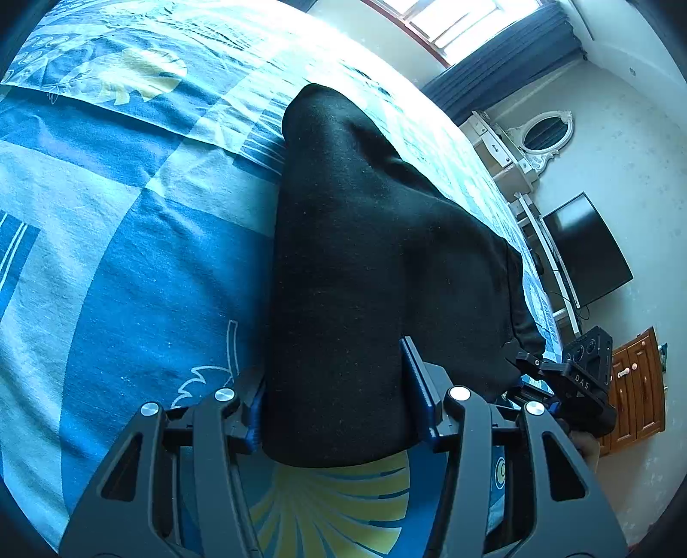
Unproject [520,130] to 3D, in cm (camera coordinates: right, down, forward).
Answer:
(205.5, -170.0, 218.8)

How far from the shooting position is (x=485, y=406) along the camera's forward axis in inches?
2.74

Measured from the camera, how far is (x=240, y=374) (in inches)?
3.56

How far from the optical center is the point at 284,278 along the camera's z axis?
105mm

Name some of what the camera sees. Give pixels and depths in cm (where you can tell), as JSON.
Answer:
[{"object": "brown wooden cabinet", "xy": [635, 386]}, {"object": "blue patterned bedsheet", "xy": [128, 266], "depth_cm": 8.5}, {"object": "dark monitor", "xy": [588, 249]}]

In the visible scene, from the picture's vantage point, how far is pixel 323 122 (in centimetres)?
14.7

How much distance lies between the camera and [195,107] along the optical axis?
0.483 feet

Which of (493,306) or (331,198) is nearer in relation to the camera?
(331,198)

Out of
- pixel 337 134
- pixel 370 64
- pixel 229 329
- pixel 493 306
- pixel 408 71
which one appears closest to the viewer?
pixel 229 329

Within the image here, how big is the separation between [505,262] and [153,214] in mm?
324

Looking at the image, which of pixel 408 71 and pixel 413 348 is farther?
pixel 408 71

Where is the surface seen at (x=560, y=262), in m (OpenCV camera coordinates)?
(1.618, -0.111, 1.476)

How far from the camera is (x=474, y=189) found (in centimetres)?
61.9

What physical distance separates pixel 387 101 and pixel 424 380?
23.81 inches

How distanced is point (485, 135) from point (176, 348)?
3001mm

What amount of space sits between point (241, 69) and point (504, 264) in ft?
1.22

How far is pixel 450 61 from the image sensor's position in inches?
80.34

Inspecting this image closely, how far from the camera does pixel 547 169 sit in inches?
75.02
